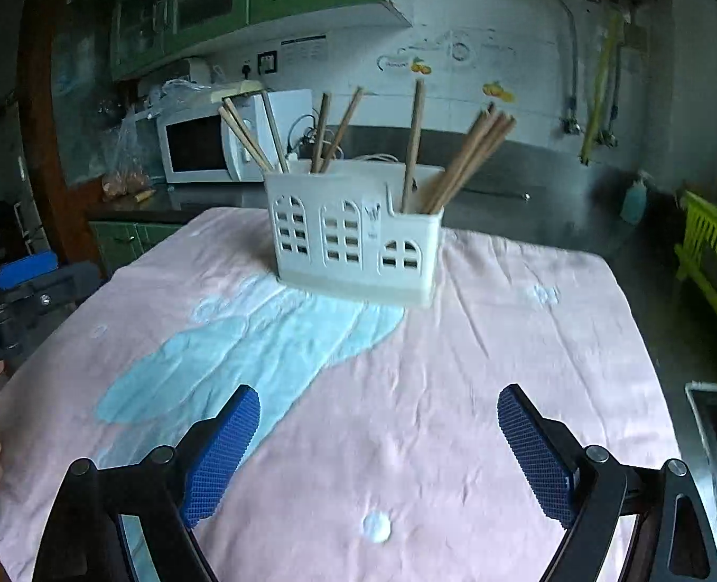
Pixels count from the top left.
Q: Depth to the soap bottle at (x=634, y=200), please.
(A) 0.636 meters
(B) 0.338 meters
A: (A)
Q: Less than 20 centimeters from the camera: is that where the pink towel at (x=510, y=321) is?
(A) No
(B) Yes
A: (A)
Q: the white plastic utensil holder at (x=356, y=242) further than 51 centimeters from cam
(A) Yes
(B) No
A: (B)
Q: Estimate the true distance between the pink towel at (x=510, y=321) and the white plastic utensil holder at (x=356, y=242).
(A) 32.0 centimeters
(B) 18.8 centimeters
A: (B)
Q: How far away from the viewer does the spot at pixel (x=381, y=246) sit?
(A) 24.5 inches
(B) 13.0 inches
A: (B)
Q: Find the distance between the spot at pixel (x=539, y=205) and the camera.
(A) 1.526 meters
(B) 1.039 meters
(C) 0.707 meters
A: (C)
